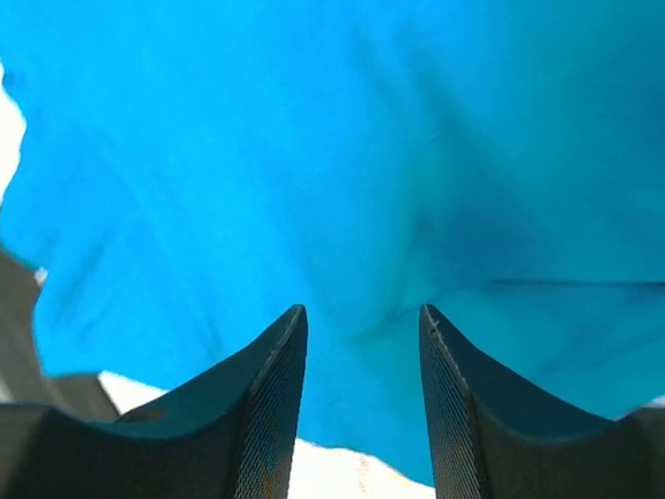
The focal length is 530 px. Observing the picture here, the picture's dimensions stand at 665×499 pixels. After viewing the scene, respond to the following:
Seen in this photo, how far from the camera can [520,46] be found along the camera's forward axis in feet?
0.501

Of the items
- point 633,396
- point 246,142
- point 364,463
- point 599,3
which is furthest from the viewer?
point 364,463

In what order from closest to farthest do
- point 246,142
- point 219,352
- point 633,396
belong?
point 633,396 < point 246,142 < point 219,352

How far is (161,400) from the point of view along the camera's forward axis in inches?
3.34

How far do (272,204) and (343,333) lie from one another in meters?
0.063

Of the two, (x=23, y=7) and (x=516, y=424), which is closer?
(x=516, y=424)

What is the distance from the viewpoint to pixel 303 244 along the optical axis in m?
0.223

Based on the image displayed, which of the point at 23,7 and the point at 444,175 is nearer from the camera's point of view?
the point at 444,175

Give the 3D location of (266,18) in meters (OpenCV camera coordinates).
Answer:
(-0.025, -0.088, 0.201)

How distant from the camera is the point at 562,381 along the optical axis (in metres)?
0.179

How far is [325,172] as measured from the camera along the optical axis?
0.678 ft

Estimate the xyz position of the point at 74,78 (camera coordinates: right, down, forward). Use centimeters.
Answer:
(-12.9, -8.5, 27.0)

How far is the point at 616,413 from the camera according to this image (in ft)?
0.565

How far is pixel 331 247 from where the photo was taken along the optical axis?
21.6 cm

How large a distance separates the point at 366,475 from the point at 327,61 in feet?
0.604

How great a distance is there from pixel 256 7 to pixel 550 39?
0.111m

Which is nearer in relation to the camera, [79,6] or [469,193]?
[469,193]

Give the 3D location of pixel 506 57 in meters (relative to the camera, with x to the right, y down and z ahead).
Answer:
(0.053, -0.058, 0.156)

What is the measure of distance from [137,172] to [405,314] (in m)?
0.152

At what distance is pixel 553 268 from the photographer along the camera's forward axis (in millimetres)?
168

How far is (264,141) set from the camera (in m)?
0.219

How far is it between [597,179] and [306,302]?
0.128 metres

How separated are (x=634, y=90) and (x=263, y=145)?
0.138 meters
